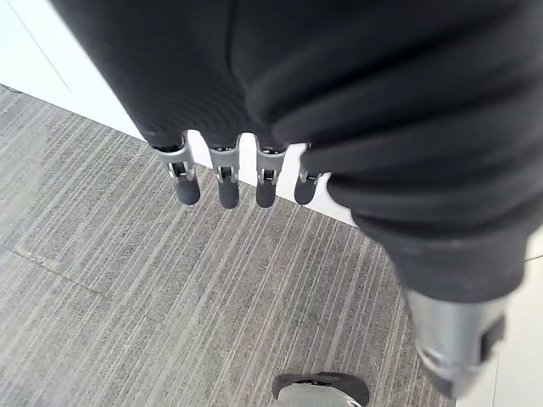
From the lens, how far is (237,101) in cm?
7.5

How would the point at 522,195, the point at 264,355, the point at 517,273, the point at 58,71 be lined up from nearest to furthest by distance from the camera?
the point at 522,195, the point at 517,273, the point at 264,355, the point at 58,71

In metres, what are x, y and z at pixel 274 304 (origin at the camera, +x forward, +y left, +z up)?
(0.568, 0.011, -0.208)

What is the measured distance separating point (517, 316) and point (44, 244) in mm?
1009

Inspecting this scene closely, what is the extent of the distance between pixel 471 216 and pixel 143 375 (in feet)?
2.10

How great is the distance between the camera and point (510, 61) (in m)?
0.04

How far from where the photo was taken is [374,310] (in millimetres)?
564

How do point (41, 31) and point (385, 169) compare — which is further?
point (41, 31)

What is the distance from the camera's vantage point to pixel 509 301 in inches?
20.93

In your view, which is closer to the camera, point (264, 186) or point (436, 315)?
point (436, 315)

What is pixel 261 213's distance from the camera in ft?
2.10

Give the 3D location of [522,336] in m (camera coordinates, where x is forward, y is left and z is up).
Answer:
(0.474, -0.446, -0.233)

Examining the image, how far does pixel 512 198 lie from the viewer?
0.204 ft

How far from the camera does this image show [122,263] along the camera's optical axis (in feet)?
1.92

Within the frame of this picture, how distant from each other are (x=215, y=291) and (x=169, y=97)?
0.55 metres

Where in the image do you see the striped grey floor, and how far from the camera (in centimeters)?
(120, 289), 56.5 centimeters

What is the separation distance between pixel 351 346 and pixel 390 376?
0.09 meters

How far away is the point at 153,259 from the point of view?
590mm
